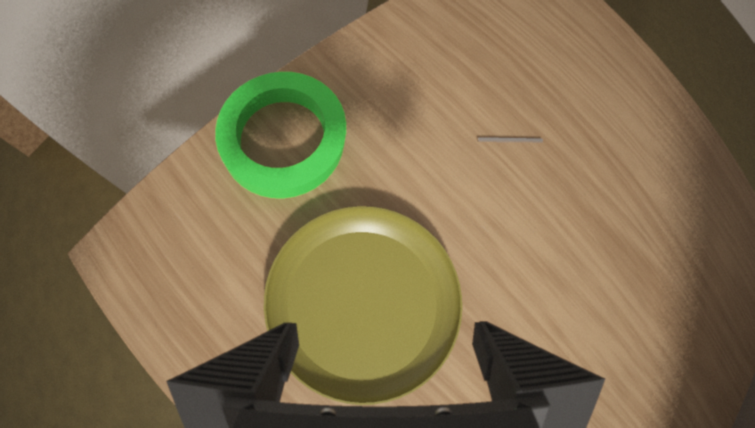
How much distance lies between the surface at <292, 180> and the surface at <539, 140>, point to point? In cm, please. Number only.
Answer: 25.0
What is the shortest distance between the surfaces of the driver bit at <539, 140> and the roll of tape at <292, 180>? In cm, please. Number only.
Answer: 12.8
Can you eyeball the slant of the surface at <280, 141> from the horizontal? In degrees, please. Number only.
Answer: 0
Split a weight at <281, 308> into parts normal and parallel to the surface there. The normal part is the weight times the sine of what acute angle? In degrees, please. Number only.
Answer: 56
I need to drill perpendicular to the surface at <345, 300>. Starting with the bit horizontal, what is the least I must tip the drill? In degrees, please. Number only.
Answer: 90
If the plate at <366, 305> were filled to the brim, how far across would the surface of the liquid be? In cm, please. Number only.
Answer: 15.2
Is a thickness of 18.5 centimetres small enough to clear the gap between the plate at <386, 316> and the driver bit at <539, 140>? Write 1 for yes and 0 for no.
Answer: 0
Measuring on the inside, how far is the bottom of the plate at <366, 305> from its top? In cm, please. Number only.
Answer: 1.6
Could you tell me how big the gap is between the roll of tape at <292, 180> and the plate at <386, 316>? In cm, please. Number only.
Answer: 2.8
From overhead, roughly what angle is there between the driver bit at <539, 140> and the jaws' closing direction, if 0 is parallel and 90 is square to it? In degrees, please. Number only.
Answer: 6
